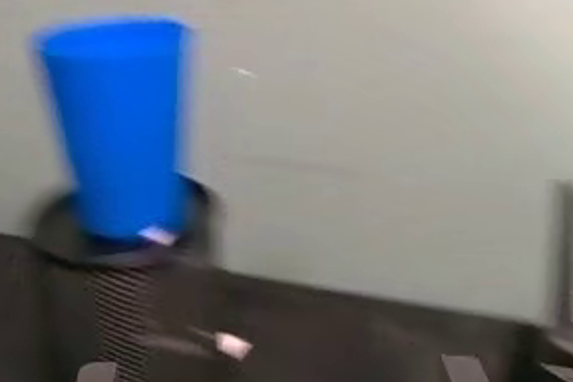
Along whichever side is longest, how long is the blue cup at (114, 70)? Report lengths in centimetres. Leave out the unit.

9.5

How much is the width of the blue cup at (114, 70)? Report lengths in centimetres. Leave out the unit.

4.8

